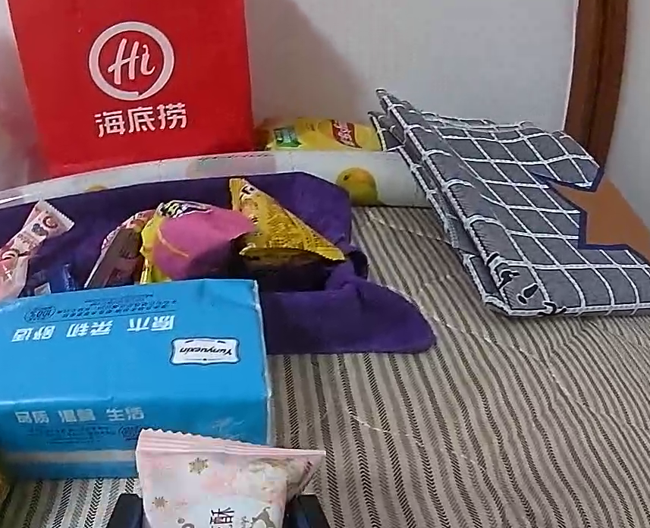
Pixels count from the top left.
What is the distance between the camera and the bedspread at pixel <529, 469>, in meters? 0.213 m
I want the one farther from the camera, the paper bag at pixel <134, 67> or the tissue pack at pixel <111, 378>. the paper bag
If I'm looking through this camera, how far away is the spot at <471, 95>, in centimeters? 59.2 cm
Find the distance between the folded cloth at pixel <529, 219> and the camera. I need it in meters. 0.400 m
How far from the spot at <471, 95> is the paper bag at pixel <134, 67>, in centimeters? 42.0 cm
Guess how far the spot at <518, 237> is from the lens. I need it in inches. 14.3 in
